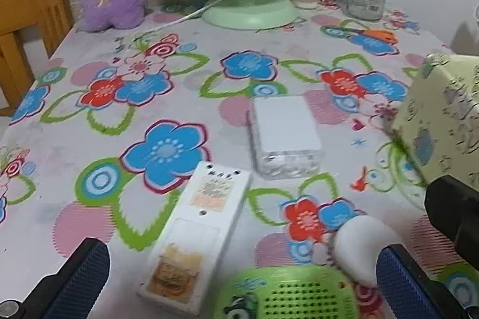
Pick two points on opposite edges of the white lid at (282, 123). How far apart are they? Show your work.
Actual size ≈ 5.2 cm
Endpoints: (257, 126), (314, 121)
Size in the image = √((314 − 257)² + (126 − 121)²) = 57 px
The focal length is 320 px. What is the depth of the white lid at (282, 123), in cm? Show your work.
Distance from the camera = focal length × actual size ÷ size in the image = 320 × 5.2 ÷ 57 = 29.2 cm
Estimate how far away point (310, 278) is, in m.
0.197
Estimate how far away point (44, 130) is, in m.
0.324
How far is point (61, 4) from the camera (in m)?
0.522
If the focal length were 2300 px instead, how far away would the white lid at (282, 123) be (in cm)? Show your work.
Distance from the camera = focal length × actual size ÷ size in the image = 2300 × 5.2 ÷ 57 = 209.8 cm
